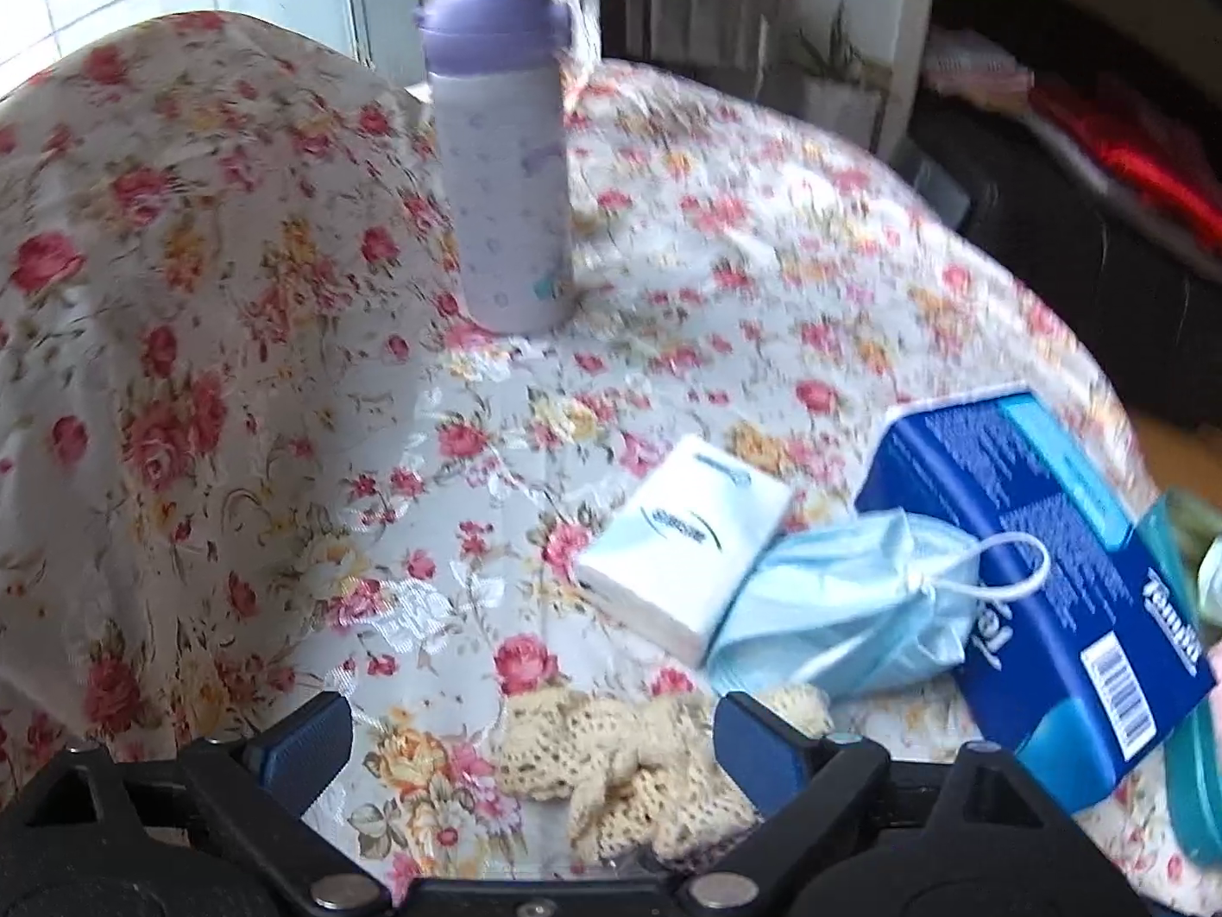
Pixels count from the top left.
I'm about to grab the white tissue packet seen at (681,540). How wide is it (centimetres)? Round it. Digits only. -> 5
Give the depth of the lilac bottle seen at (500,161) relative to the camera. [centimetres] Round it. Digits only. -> 25
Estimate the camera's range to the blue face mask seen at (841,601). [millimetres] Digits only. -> 177
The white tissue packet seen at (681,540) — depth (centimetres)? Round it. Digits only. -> 22
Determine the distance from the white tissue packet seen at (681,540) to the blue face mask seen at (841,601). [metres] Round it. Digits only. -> 0.06
